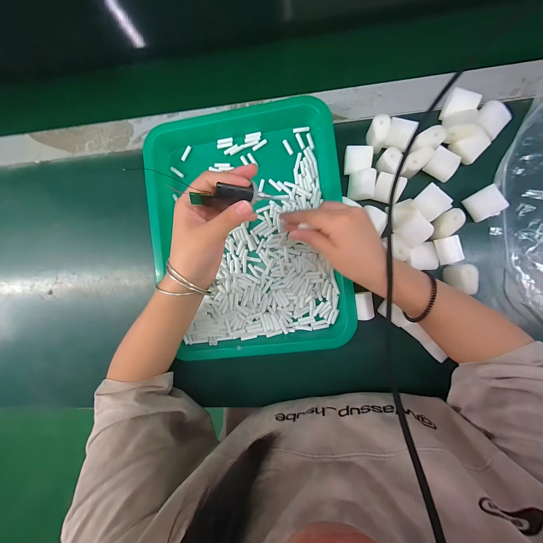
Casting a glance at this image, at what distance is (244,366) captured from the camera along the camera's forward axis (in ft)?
1.23

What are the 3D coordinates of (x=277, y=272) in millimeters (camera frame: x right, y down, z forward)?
(8, 1, 339)

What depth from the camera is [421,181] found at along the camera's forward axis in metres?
0.32

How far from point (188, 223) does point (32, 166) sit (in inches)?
14.53

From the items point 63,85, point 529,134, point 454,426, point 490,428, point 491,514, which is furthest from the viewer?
point 63,85

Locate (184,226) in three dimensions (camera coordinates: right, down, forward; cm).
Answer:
(-8.0, -4.1, 22.3)

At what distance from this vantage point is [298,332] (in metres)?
0.33

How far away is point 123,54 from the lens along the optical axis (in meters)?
0.74

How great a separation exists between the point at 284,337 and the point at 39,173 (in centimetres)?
46.5

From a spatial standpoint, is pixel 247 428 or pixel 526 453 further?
pixel 247 428

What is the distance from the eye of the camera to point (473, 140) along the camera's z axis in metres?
0.30

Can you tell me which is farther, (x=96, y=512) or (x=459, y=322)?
(x=459, y=322)

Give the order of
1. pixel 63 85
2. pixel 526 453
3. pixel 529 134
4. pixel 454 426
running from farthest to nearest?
pixel 63 85 → pixel 529 134 → pixel 454 426 → pixel 526 453

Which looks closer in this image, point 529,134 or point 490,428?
point 490,428

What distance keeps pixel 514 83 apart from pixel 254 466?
0.55 meters

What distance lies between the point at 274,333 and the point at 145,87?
969mm

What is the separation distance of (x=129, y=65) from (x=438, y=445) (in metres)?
1.14

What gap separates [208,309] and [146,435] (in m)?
0.16

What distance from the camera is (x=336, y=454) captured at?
0.781 feet

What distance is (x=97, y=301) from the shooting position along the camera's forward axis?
14.93 inches

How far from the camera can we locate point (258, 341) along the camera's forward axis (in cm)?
32.9

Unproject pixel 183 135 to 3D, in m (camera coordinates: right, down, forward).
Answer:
(-0.128, -0.197, 0.351)

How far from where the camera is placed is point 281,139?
13.60 inches
